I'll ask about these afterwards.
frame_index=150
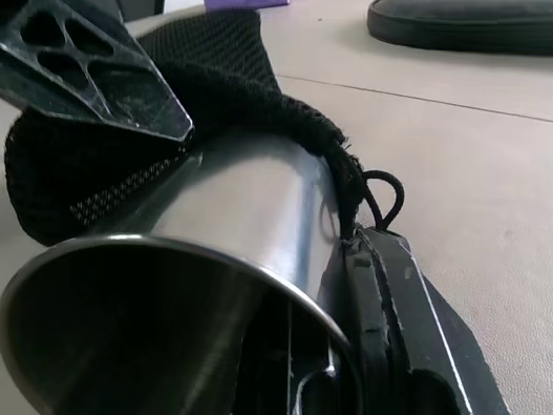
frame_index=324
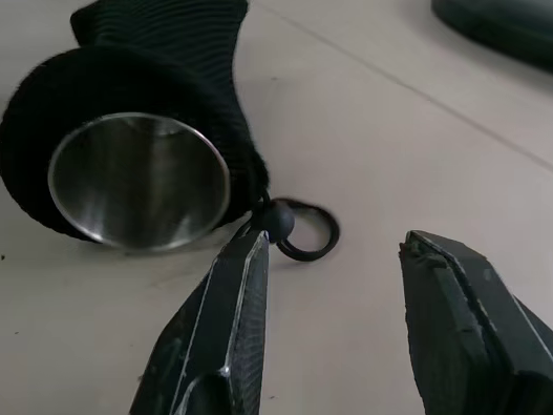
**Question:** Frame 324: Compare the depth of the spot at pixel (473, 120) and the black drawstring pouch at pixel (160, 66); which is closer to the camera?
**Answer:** The black drawstring pouch at pixel (160, 66).

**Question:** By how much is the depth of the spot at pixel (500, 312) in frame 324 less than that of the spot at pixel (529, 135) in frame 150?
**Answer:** 11.6 centimeters.

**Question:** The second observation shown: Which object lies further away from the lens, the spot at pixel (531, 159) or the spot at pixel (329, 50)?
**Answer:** The spot at pixel (329, 50).

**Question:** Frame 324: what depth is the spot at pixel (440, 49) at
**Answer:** 30.7 centimeters.

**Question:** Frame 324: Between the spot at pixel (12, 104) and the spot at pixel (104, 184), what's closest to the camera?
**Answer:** The spot at pixel (12, 104).

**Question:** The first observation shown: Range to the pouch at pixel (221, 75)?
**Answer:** 8.6 centimeters.

